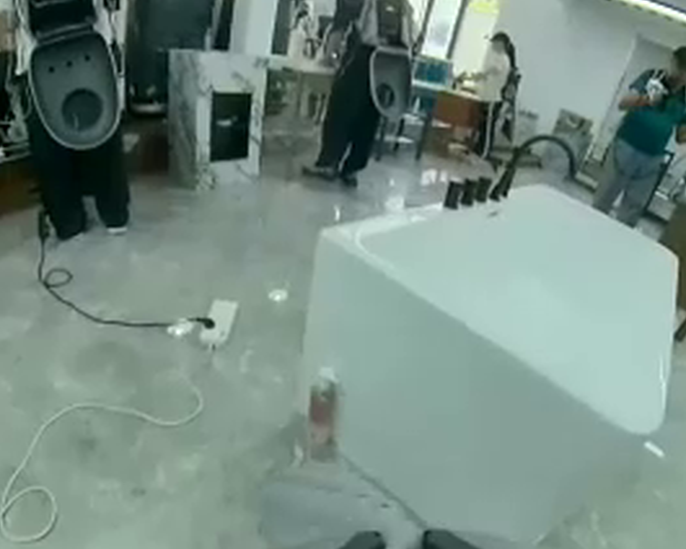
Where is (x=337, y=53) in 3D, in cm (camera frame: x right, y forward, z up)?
(-6.0, 260.1, 151.6)

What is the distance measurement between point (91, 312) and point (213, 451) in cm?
79.1

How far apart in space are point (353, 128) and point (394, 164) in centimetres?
120.6

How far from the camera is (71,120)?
4.655ft

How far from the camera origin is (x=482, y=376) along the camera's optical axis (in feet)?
2.104

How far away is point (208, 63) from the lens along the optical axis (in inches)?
84.49

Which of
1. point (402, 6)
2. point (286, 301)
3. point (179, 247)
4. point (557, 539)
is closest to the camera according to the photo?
point (557, 539)

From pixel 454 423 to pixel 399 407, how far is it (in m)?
0.140

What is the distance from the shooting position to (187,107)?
90.74 inches

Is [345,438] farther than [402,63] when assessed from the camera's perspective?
No

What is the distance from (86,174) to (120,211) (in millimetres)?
242

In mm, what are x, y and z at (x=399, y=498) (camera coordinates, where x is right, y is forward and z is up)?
(141, 905, -584)

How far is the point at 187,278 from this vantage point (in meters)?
1.640

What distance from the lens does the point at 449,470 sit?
29.68 inches

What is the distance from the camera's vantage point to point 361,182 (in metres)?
3.139

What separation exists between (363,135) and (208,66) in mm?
1125

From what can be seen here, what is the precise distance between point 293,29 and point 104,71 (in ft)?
5.896

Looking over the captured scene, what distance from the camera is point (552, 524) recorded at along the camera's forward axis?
1.999ft

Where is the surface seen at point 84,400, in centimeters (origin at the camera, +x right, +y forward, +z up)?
(-78.0, 103.5, -34.1)

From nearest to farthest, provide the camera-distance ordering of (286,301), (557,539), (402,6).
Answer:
(557,539)
(286,301)
(402,6)

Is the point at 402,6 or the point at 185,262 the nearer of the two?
the point at 185,262

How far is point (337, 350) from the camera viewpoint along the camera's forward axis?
0.917 m

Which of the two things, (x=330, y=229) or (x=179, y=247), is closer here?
(x=330, y=229)
